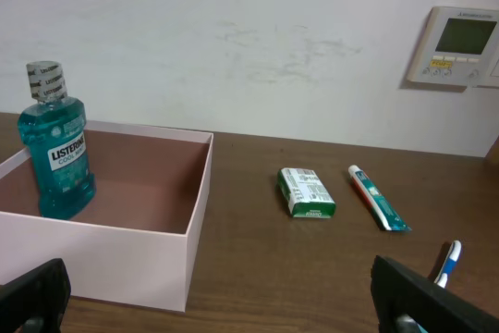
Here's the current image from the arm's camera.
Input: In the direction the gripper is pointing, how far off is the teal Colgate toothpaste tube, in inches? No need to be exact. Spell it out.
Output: ten inches
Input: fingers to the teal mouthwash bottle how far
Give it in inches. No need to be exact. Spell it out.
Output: ten inches
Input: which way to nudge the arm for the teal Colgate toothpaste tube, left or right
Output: right
